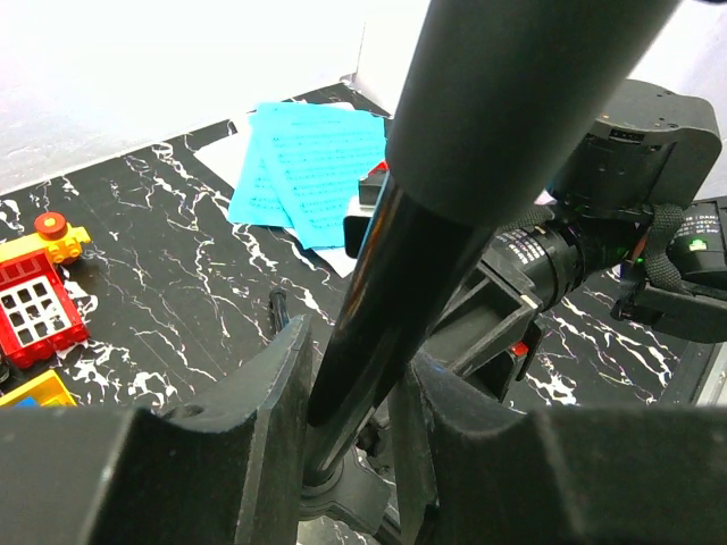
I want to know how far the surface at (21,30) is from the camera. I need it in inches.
17.9 in.
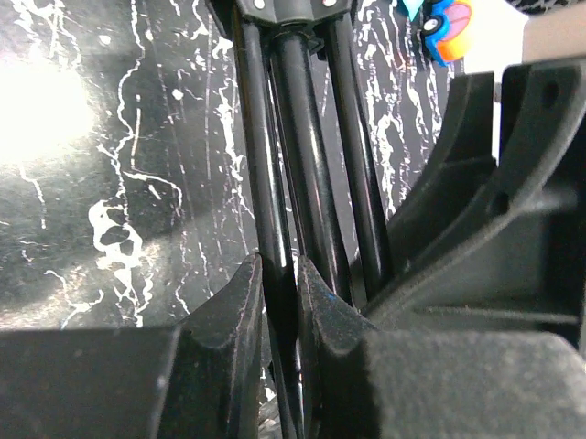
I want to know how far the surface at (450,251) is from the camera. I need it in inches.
4.7 in.
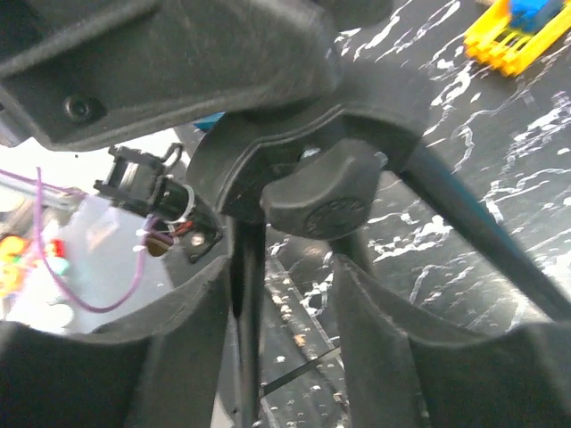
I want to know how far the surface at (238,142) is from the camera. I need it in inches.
3.6 in.
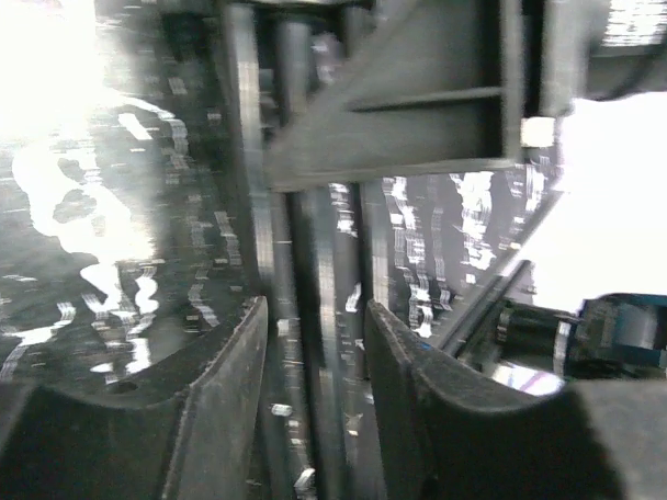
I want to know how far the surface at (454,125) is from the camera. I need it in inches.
5.5 in.
